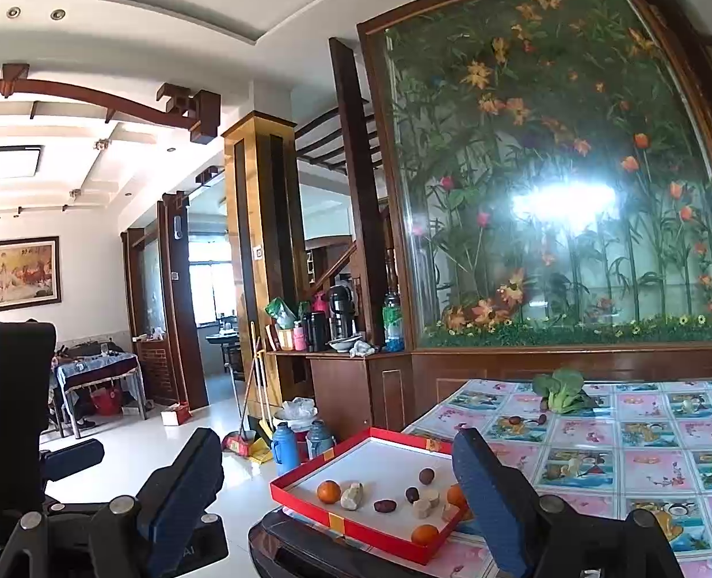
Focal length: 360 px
* **the spot at pixel (233, 455) camera distance:** 2.2 m
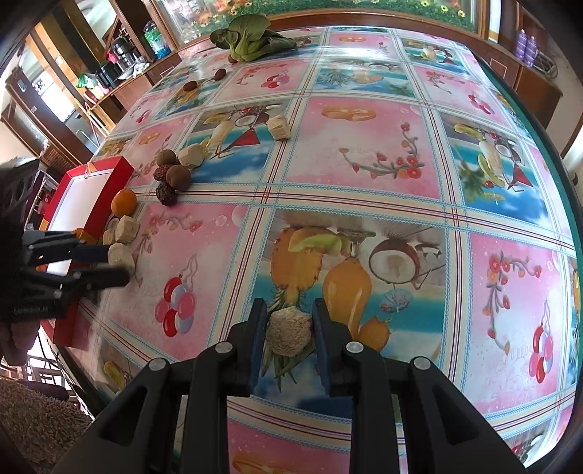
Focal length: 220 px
* **the spot at pixel (309, 324) camera distance:** 0.1 m
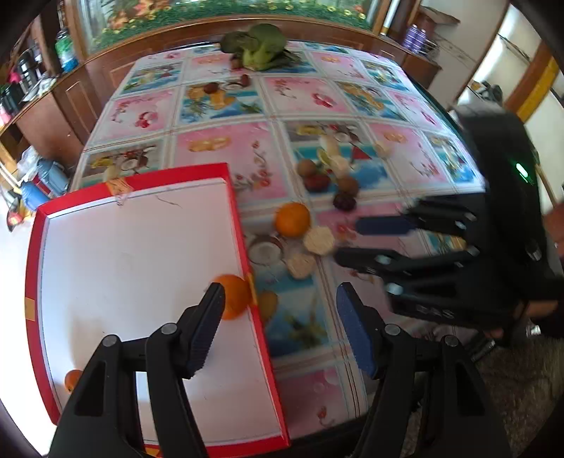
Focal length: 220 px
* **the spot at pixel (345, 112) camera distance:** 0.3 m
